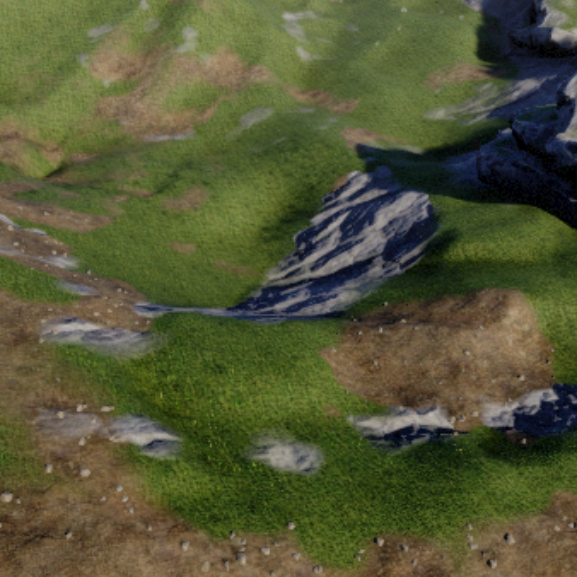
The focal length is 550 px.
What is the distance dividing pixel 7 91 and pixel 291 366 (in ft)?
142

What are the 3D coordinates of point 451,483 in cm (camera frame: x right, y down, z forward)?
(553, 680, 1890)

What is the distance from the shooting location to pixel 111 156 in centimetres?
4748

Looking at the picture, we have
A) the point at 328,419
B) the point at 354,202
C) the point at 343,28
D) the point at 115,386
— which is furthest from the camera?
the point at 343,28

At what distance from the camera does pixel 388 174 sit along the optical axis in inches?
1733

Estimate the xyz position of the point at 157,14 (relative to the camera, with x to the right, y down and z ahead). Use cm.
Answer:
(-1411, -2833, 6038)

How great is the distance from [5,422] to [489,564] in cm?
1580

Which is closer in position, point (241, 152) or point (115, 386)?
point (115, 386)

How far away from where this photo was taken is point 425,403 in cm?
2378

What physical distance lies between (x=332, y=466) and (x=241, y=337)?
794cm

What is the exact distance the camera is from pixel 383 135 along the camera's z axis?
5352 centimetres

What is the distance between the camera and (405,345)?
26591 millimetres

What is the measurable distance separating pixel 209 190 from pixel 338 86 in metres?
24.6

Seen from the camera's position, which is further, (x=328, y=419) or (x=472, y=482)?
(x=328, y=419)

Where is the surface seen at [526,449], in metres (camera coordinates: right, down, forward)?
(8.85, 6.20, 21.23)

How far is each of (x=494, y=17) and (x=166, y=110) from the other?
41.1 metres

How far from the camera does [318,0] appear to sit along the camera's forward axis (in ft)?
244

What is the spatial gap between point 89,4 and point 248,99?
2068 cm

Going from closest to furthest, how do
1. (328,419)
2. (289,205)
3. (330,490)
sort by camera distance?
(330,490), (328,419), (289,205)

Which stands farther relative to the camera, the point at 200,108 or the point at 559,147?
the point at 200,108

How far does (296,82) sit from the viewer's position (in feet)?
203

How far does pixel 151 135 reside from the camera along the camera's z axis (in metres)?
51.4

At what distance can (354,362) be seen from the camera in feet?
84.0
